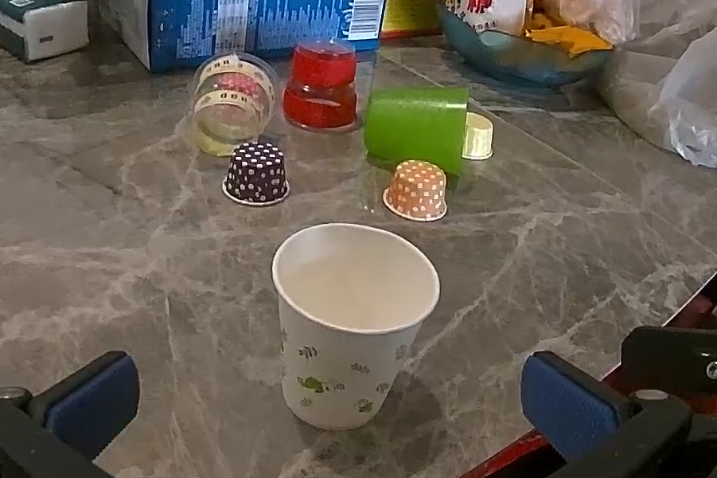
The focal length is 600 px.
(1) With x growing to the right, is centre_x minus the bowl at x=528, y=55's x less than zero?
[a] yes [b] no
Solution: a
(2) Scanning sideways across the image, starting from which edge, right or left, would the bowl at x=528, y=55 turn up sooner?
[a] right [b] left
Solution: a
